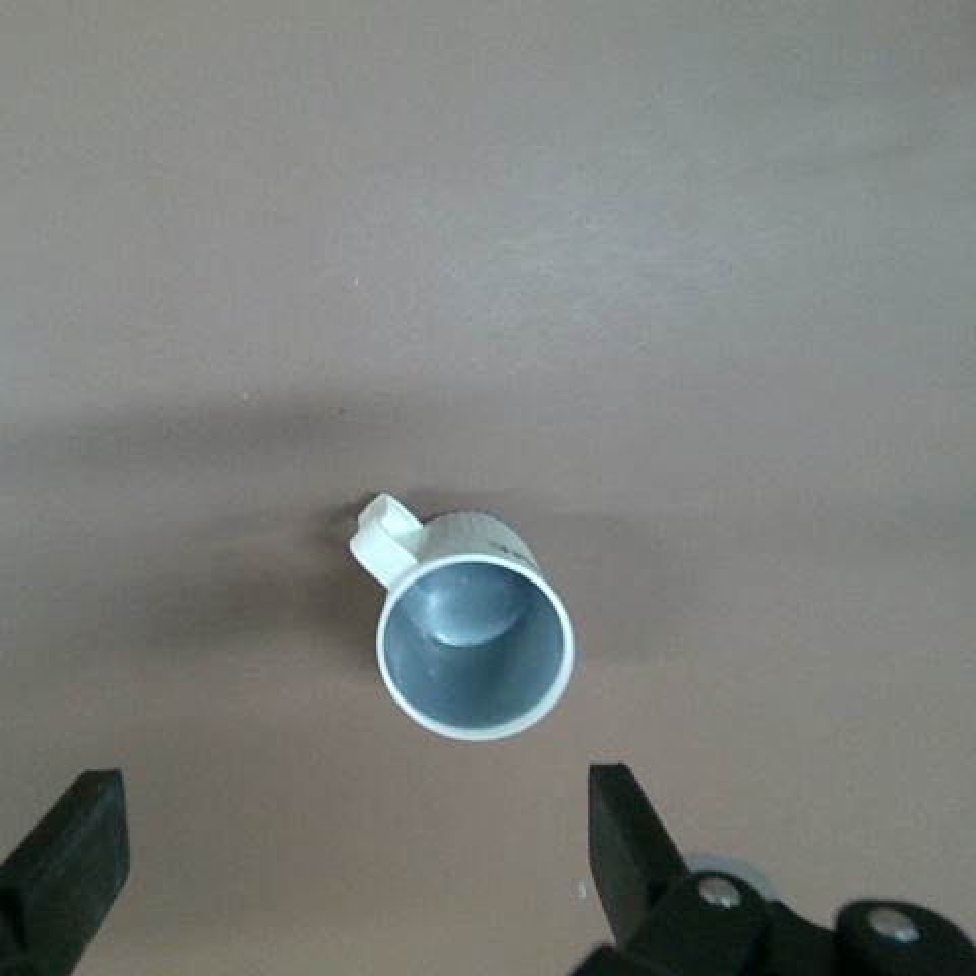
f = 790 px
tool tip to the white cup (centimetres) = 24
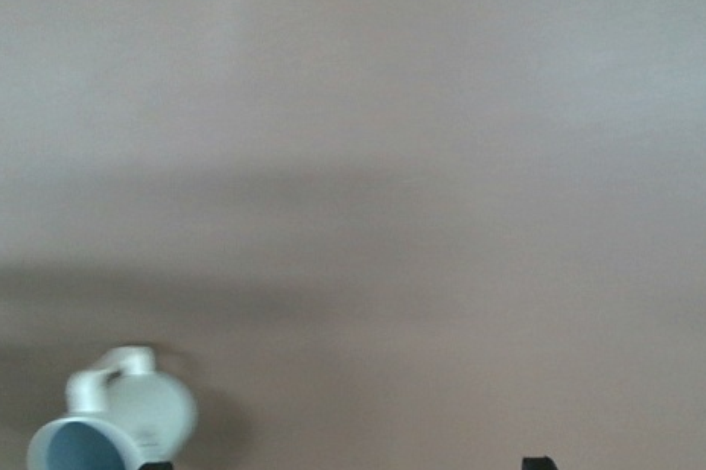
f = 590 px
tool tip to the white cup (centimetres) = 33
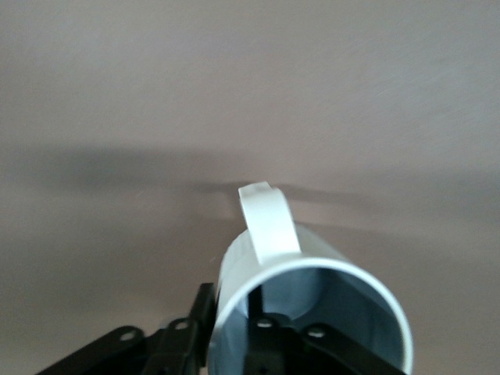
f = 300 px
tool tip to the white cup (centimetres) = 6
